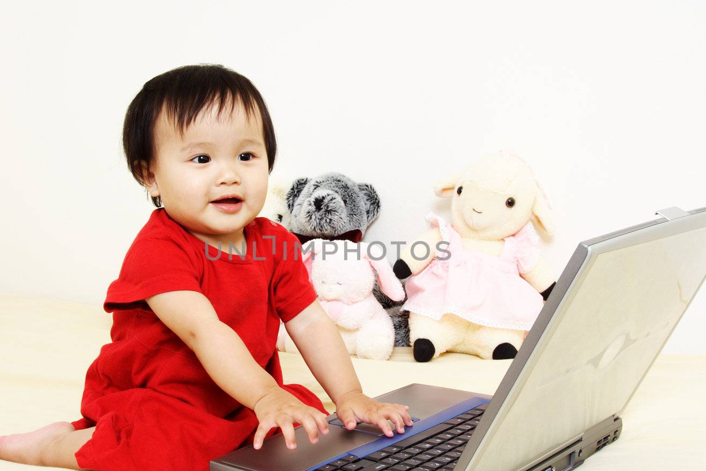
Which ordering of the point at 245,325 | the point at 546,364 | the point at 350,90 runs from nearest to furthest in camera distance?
the point at 546,364, the point at 245,325, the point at 350,90

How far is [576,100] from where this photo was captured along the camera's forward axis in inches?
60.8

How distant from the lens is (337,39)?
177 cm

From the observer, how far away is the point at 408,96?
170 centimetres

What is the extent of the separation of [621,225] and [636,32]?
0.36 metres

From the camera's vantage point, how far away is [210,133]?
0.94m

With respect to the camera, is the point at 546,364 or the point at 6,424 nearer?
the point at 546,364

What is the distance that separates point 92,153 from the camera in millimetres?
2147

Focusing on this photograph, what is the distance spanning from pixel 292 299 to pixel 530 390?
1.67ft

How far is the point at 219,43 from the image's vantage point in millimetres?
1923

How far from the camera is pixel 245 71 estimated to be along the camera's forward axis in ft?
6.22

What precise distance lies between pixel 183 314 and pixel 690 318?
3.37 ft

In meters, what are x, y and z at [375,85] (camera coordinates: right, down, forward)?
(0.05, -0.33, 1.73)

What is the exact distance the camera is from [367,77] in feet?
5.71

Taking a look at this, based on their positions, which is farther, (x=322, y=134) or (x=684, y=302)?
(x=322, y=134)

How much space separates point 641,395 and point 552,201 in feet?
1.87

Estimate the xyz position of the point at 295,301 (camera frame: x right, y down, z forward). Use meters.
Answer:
(-0.08, 0.09, 1.07)

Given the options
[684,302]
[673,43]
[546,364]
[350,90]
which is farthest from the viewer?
[350,90]

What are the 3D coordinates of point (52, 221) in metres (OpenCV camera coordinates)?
(-0.87, -0.04, 2.25)

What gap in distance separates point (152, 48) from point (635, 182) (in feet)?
4.00

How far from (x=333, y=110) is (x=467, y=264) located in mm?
514

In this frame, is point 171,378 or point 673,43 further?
point 673,43

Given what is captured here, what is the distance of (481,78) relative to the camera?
63.8 inches
